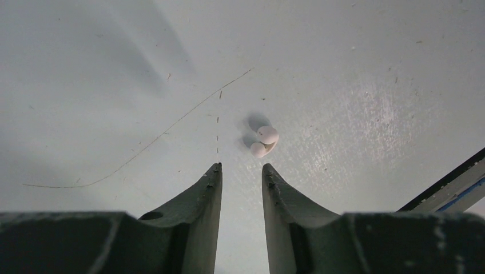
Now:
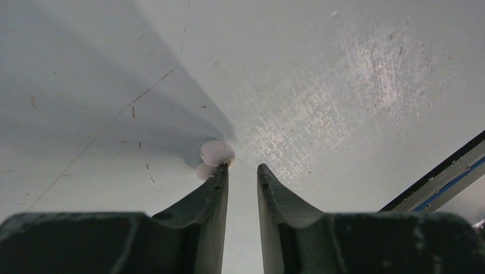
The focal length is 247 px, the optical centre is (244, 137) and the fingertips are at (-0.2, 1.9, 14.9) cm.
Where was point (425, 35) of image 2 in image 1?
[413, 71]
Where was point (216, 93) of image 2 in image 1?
[273, 90]
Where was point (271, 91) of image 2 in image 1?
[307, 95]
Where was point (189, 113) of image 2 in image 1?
[254, 101]
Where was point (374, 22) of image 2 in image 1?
[378, 57]
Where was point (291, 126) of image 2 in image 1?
[317, 125]
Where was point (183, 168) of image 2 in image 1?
[240, 145]
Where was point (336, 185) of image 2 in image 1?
[344, 187]
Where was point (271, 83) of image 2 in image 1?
[308, 89]
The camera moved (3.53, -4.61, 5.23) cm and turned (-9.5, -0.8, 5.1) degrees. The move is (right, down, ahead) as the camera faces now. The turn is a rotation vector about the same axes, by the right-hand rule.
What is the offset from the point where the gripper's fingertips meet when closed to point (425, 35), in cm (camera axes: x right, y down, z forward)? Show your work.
In image 1: (413, 71)
Lens distortion: small
Without the rotation = (413, 71) rotated by (9.5, 0.8, -5.1) degrees = (421, 7)
Parallax in y = 7 - 35 = -28 px
Pixels from centre = 7 - 137 = -130 px
Depth = (focal length × move down - pixels from centre × move ahead) / parallax = (247 × (-4.61) - (-130) × 5.23) / (-28) = (-1138.67 - (-679.9)) / (-28) = -458.77 / (-28) = 16.4 cm
Right of the camera ≈ 12.2 cm
Down from the camera ≈ -6.9 cm
Offset = (right, down, depth) - fingertips = (12.2, -6.9, 16.4) - (-0.2, 1.9, 14.9) = (12.4, -8.8, 1.5) cm
Between the fingers? no
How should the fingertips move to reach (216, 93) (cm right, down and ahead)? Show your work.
In image 1: (273, 90)
Lens distortion: small
Without the rotation = (273, 90) rotated by (9.5, 0.8, -5.1) degrees = (272, 43)
Parallax in x = 272 - 216 = 56 px
Pixels from centre = 272 - 244 = 28 px
Depth = (focal length × move right - pixels from centre × move ahead) / parallax = (247 × 3.53 - 28 × 5.23) / 56 = (871.91 - 146.44) / 56 = 725.47 / 56 = 13.0 cm
Right of the camera = (x - centre x) × depth / focal length = (216 - 244) × 13.0 / 247 = -1.5 cm
Down from the camera = (y - centre y) × depth / focal length = (93 - 137) × 13.0 / 247 = -2.3 cm
Offset = (right, down, depth) - fingertips = (-1.5, -2.3, 13.0) - (-0.2, 1.9, 14.9) = (-1.3, -4.2, -1.9) cm
Between the fingers? no
